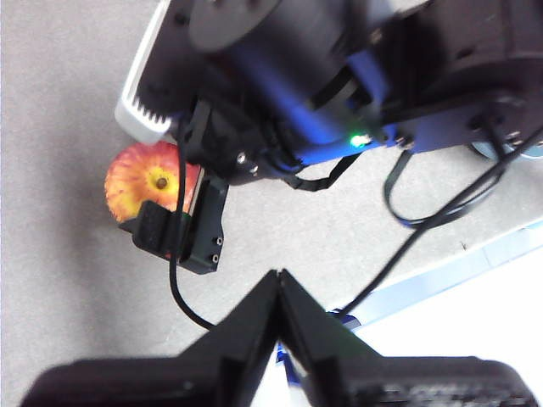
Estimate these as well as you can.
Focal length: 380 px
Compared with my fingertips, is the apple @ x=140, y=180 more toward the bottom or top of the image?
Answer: The apple @ x=140, y=180 is closer to the top edge than the fingertips.
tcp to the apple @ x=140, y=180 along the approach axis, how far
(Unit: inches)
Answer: The apple @ x=140, y=180: 6.6 inches.
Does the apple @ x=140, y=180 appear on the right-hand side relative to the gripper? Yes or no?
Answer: no
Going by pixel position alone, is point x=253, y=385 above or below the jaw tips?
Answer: In the picture, point x=253, y=385 is below the jaw tips.
